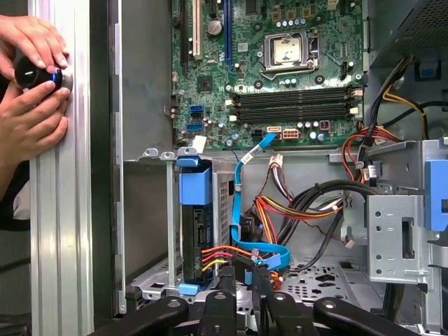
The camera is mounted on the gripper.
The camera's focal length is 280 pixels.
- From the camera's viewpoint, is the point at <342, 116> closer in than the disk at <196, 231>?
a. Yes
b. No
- b
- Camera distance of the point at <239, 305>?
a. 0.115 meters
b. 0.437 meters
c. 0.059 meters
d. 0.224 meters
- d
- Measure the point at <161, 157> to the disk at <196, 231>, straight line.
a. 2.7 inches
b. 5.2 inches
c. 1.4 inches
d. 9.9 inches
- a
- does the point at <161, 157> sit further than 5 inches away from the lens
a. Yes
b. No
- a
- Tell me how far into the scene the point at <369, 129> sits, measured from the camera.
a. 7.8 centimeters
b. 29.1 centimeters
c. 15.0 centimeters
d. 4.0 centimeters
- b
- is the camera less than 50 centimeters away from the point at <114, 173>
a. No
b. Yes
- b
